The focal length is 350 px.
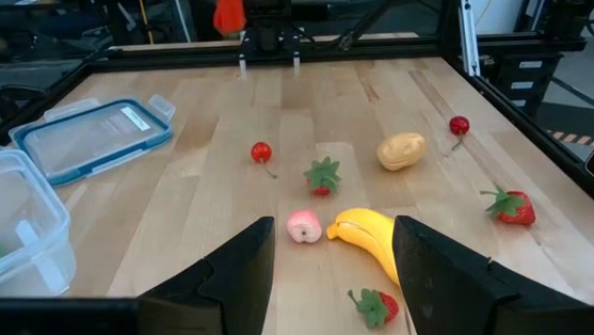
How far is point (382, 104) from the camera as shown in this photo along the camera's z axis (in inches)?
21.43

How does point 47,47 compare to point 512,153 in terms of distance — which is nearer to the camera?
point 512,153

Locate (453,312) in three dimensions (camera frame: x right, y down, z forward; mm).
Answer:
(33, 30, 70)

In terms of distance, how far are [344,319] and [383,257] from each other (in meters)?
0.057

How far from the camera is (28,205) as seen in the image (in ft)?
1.232

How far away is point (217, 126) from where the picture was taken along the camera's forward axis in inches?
19.92

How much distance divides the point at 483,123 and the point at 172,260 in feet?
1.448

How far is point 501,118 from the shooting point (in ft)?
1.624

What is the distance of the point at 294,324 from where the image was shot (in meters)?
0.253

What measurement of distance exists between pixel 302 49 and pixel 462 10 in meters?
0.310

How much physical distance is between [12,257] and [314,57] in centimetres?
59.8

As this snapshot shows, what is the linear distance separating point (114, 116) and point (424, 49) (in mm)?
592

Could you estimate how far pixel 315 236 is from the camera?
12.20 inches

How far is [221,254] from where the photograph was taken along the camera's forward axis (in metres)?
0.079

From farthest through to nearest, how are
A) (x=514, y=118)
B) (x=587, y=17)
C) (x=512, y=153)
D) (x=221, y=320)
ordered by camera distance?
(x=587, y=17) → (x=514, y=118) → (x=512, y=153) → (x=221, y=320)

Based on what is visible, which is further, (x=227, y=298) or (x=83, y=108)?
(x=83, y=108)

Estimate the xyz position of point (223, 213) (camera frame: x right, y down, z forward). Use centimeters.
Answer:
(-7.5, 4.8, 35.5)

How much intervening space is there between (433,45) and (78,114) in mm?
667

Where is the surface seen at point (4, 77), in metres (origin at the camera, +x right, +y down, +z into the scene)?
(-2.649, -0.817, 3.165)

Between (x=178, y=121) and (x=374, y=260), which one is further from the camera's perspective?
(x=178, y=121)

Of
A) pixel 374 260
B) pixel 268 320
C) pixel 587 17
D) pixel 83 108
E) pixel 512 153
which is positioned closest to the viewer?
pixel 268 320

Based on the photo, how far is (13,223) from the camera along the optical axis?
355 millimetres

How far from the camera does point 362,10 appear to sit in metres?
0.954
